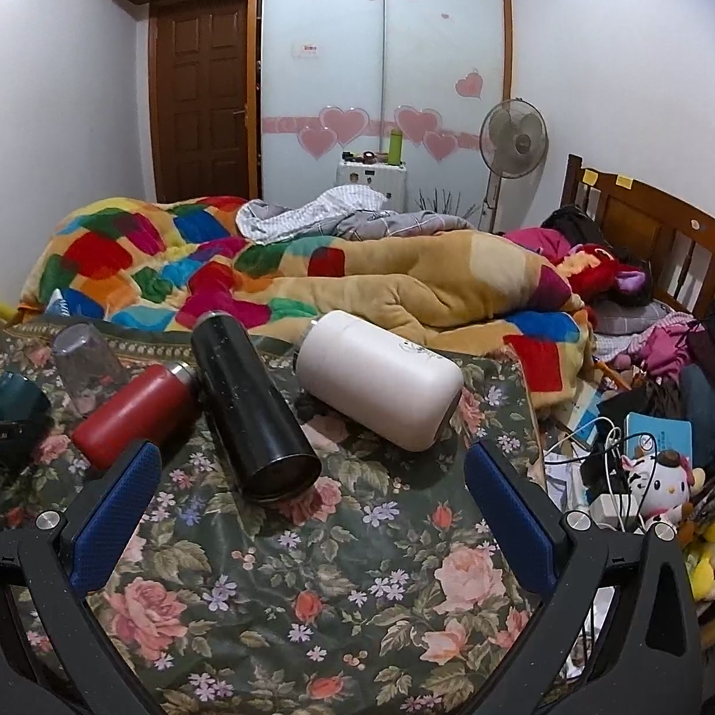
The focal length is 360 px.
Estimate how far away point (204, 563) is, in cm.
21.2
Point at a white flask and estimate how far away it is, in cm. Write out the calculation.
Location: (380, 377)
Endpoints: (354, 421), (397, 336)
Apparent size = sqrt((397 - 354)^2 + (421 - 336)^2) = 95 px
Physical size: about 7.8 cm
Depth = focal length * physical size / apparent size = 360 * 7.8 / 95 = 29.6 cm
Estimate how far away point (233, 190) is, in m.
2.543
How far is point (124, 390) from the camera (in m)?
0.273
